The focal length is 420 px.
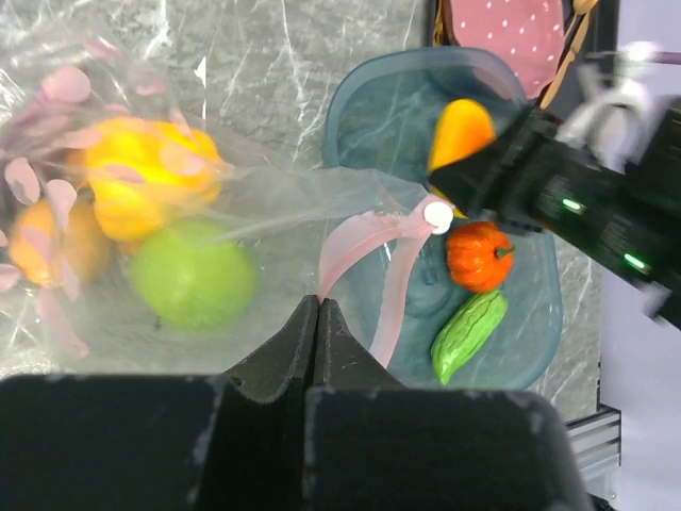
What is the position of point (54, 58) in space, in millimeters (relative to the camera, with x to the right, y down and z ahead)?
(-218, -153, 316)

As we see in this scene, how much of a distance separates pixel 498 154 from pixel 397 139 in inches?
6.12

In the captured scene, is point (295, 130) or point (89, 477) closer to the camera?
point (89, 477)

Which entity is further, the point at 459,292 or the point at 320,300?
the point at 459,292

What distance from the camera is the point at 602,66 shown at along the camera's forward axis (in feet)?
1.017

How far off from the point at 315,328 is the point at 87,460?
0.085 m

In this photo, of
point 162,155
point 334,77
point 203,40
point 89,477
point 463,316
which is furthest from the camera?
point 463,316

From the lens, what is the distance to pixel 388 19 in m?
0.449

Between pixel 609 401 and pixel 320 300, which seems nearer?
pixel 320 300

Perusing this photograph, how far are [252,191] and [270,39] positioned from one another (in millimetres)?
151

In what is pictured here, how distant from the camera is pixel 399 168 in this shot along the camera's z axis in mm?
464

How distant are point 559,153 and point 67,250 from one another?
0.365 metres

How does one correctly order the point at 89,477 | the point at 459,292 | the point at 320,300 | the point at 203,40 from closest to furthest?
the point at 89,477, the point at 320,300, the point at 203,40, the point at 459,292

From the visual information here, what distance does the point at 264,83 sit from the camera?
0.390 m

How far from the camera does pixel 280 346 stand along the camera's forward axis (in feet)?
0.316

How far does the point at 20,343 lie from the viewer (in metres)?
0.313

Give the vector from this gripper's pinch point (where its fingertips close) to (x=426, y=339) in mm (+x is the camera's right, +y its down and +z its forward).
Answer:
(108, 77, 340)

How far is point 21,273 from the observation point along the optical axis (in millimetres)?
286

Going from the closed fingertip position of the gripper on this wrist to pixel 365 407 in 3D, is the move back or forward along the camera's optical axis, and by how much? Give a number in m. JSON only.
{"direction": "back", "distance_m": 0.117}

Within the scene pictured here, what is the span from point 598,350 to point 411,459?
75.6cm

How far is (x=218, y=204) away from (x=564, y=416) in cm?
59.4

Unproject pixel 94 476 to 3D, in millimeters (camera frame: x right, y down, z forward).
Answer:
(-17, 15, 29)

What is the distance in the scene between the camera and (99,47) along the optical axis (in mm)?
328

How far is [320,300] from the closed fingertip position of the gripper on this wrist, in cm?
1.0

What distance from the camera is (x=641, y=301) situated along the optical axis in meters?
0.640

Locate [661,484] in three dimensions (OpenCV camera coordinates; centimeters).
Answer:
(49.6, 34.9, 63.6)

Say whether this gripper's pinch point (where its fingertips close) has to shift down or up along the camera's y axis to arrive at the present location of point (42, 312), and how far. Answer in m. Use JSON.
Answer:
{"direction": "down", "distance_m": 0.023}
